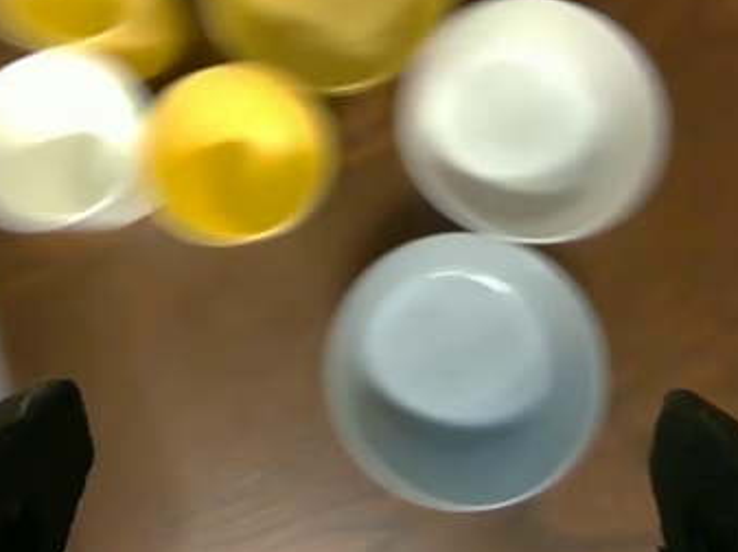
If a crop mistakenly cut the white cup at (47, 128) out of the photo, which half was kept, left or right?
right
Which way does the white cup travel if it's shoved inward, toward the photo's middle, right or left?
right
